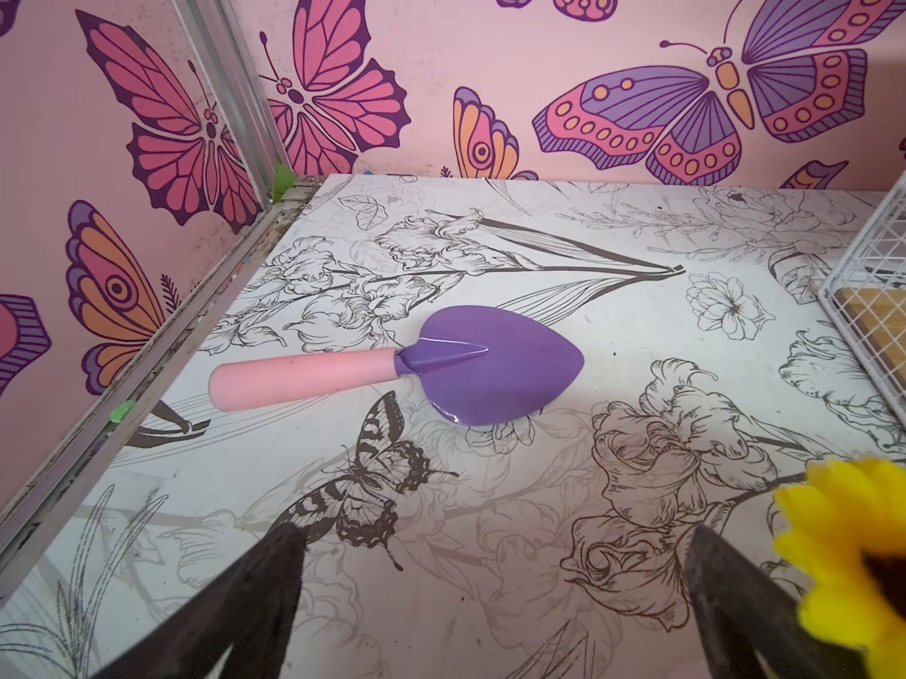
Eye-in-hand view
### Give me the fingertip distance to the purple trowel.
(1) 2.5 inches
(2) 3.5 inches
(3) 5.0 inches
(3)

